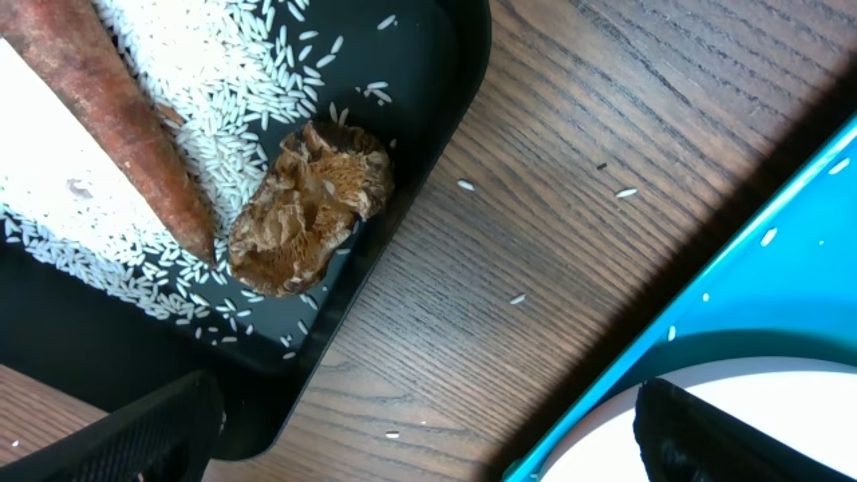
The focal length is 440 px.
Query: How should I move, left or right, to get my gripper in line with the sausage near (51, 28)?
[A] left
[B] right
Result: A
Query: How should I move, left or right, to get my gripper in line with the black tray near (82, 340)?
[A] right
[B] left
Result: B
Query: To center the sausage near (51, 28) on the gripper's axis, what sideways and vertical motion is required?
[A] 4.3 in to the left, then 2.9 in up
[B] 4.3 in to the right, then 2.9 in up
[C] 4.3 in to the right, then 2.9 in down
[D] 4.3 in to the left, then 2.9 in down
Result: A
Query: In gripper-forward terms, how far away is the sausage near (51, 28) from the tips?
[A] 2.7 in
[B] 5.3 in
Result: A
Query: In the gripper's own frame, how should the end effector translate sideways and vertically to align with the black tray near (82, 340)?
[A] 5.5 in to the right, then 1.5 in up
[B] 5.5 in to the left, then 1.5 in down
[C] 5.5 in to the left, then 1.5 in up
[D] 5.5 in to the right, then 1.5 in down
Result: B
